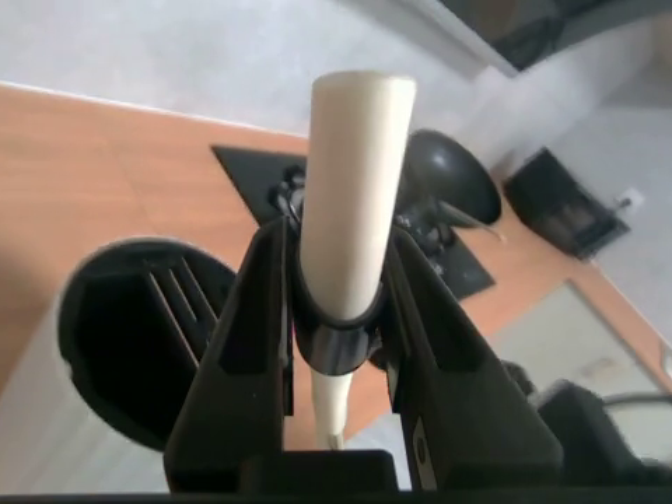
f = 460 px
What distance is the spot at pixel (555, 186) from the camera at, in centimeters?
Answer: 158 centimeters
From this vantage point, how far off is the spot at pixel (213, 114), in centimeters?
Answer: 77 centimeters
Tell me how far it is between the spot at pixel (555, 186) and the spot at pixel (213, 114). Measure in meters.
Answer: 1.25 meters
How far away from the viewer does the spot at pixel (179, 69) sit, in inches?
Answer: 26 inches
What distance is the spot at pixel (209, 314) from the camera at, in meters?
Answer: 0.24 meters
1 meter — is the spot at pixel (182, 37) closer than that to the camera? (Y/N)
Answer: Y
